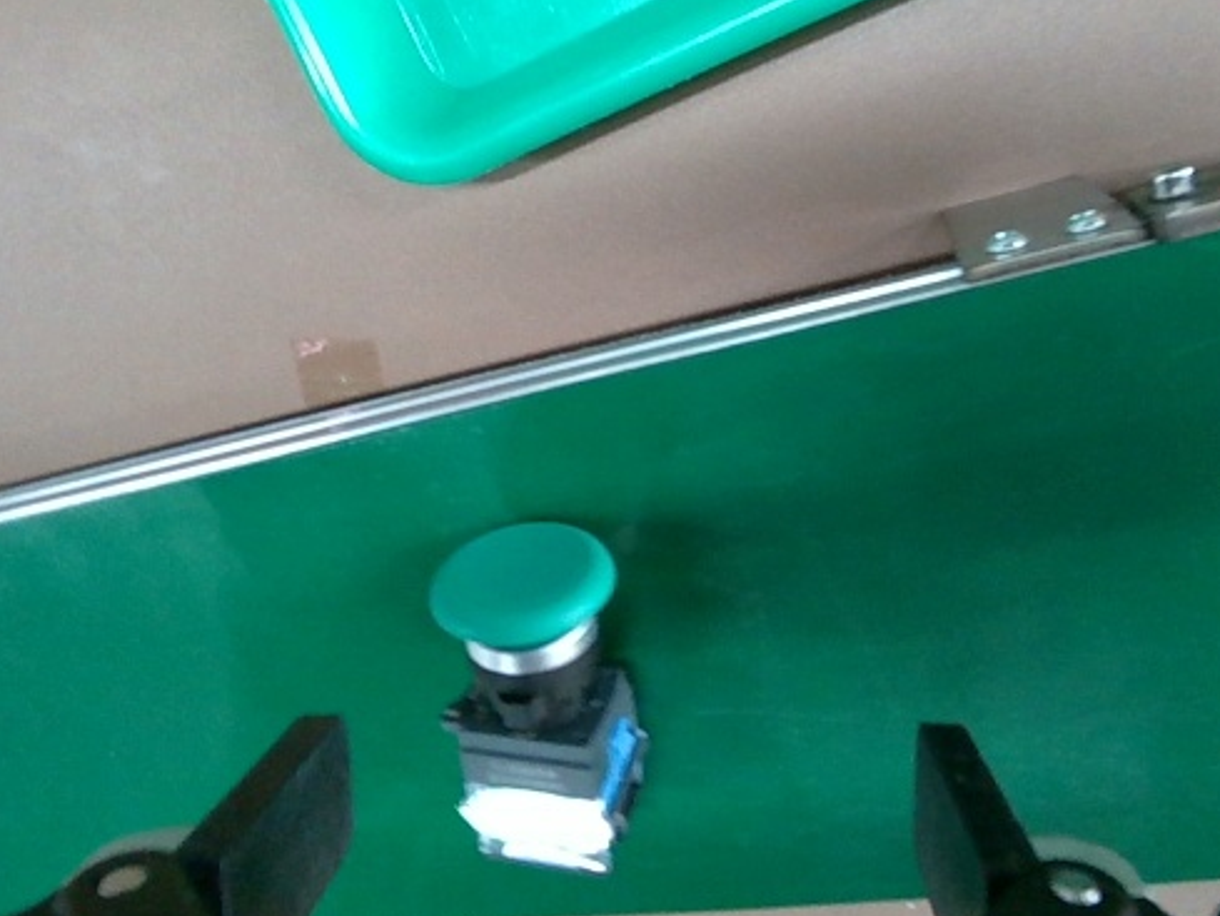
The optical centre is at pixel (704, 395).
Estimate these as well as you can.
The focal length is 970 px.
Express the location of the green-capped button relative to the camera as a 3D vector in m, with the axes being x right, y down, z forward. -> -0.036, 0.039, 0.204
